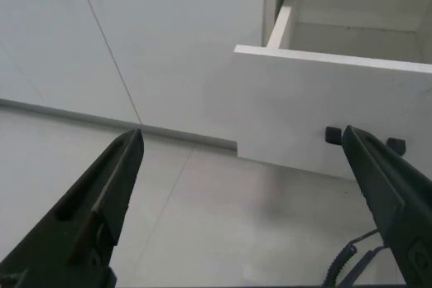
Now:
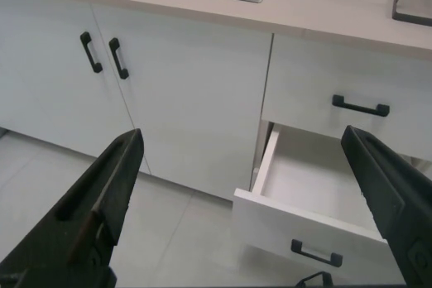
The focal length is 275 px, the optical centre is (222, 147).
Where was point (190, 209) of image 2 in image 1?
[192, 163]
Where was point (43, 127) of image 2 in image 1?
[13, 79]
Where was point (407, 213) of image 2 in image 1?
on the gripper
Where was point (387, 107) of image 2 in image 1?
out of view
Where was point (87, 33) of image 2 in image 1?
out of view
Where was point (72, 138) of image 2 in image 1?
[47, 89]
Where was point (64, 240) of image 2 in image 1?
on the gripper
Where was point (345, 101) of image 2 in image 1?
out of view
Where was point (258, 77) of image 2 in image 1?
out of view
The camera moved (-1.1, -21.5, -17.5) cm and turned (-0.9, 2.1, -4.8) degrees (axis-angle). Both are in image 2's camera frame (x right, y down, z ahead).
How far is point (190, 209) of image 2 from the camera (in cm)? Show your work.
Same point in image 1: (192, 163)
Lens distortion: small
Corrected for the turn = (192, 163) rotated by (0.9, -2.1, 4.8) degrees = (181, 156)
Disparity in y = 156 - 209 = -53 px
Pixels from centre = 156 - 147 = 9 px
Depth = (focal length * move down - pixels from centre * move ahead) / disparity = (275 * (-21.5) - 9 * (-17.5)) / (-53) = (-5912.5 - (-157.5)) / (-53) = -5755 / (-53) = 108.6 cm
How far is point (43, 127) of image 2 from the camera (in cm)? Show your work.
Same point in image 1: (13, 79)
Lens distortion: small
Corrected for the turn = (13, 79) rotated by (0.9, -2.1, 4.8) degrees = (3, 54)
Disparity in y = 54 - 127 = -73 px
Pixels from centre = 54 - 147 = -93 px
Depth = (focal length * move down - pixels from centre * move ahead) / disparity = (275 * (-21.5) - (-93) * (-17.5)) / (-73) = (-5912.5 - 1627.5) / (-73) = -7540 / (-73) = 103.3 cm
